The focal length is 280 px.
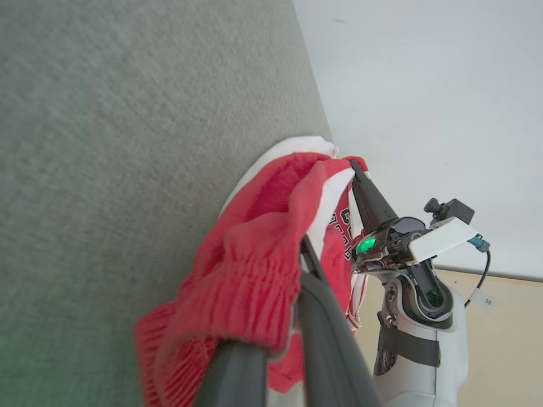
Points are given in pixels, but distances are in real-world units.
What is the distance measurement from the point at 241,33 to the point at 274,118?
0.07 meters

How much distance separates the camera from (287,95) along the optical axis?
0.28 meters

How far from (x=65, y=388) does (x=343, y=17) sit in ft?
1.62

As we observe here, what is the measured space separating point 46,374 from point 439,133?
2.223 ft

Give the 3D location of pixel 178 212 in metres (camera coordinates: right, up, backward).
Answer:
(-0.041, -0.004, -0.124)

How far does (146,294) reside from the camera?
11.1cm

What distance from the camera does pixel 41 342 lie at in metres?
0.08

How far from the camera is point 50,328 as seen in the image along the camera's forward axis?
79mm

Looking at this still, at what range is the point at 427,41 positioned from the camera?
0.42 metres

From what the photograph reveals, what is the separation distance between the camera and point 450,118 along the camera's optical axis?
535mm

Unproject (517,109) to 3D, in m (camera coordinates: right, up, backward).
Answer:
(0.454, 0.175, -0.488)

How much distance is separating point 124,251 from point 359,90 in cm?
51.7

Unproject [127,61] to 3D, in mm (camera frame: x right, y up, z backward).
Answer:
(-51, 50, -99)

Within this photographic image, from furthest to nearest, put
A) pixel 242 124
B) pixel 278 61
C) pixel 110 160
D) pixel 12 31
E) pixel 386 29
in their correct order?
pixel 386 29 → pixel 278 61 → pixel 242 124 → pixel 110 160 → pixel 12 31

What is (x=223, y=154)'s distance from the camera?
0.16 m

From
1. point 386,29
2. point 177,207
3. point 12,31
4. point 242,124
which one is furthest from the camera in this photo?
point 386,29

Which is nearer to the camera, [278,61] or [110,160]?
[110,160]

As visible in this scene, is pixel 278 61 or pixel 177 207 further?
pixel 278 61

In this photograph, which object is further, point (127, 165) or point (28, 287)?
point (127, 165)

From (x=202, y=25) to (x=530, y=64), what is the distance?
21.19 inches

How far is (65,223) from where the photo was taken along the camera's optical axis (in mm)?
82

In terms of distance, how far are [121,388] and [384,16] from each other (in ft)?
1.64

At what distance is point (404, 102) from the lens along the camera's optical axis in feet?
1.71
